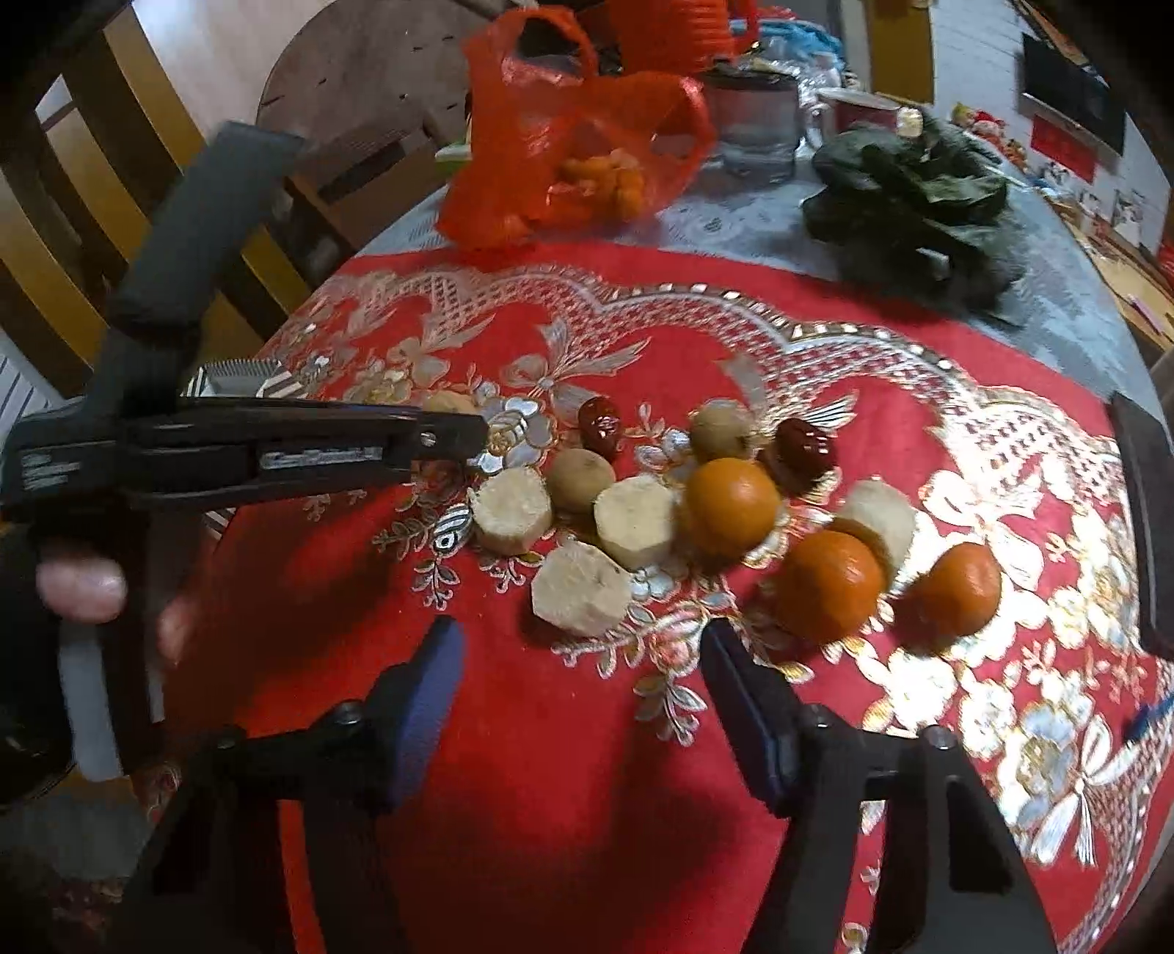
- With the red plastic bag located at (x=596, y=117) as the destination, does the pale cut chunk located at (x=580, y=591) travel closer to the camera or farther from the camera?
1. closer
2. farther
- 2
- Please say whether the pale cut chunk located at (x=580, y=591) is narrow enough for gripper fingers that open to 1.5 cm.
1. No
2. Yes
- 1
- Looking at the frame, which way is the pale cut chunk located at (x=580, y=591) from the red plastic bag located at (x=596, y=117), up or down?
1. up
2. down
- 2
